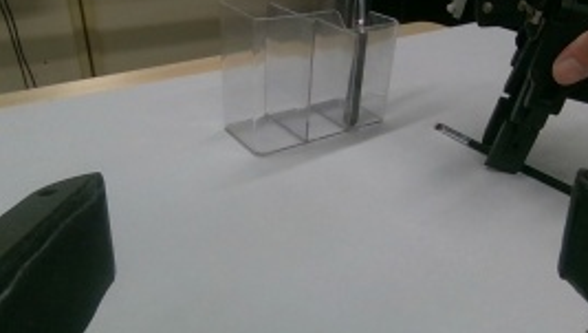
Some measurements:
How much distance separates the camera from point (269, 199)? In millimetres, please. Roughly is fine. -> 303 mm
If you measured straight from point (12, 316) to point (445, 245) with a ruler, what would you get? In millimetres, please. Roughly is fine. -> 243 mm
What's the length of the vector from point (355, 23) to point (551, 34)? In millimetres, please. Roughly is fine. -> 151 mm
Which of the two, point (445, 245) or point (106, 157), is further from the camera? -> point (106, 157)
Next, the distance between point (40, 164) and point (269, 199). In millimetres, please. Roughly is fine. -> 163 mm
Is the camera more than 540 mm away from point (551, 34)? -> no
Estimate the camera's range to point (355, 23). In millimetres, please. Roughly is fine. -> 385 mm
